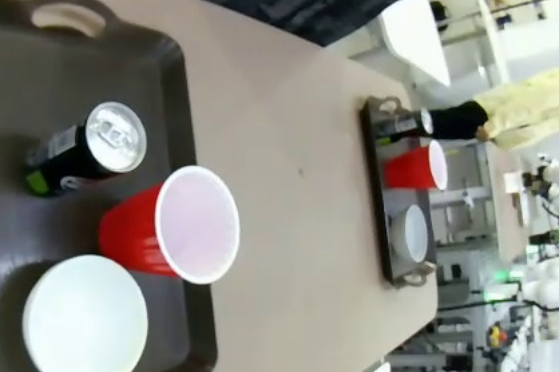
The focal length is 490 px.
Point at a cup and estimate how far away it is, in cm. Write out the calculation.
Pixel: (175, 228)
Endpoints: (117, 207), (239, 234)
Size in the image = sqrt((239 - 117)^2 + (234 - 207)^2) = 125 px
Actual size ≈ 11.1 cm
Depth = focal length * actual size / size in the image = 490 * 11.1 / 125 = 43.5 cm
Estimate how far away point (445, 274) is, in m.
2.495
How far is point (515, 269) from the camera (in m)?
2.451
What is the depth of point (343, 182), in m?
0.838
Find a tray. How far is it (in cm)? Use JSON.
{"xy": [15, 80], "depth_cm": 40.6}
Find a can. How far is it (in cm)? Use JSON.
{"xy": [103, 147], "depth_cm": 33.3}
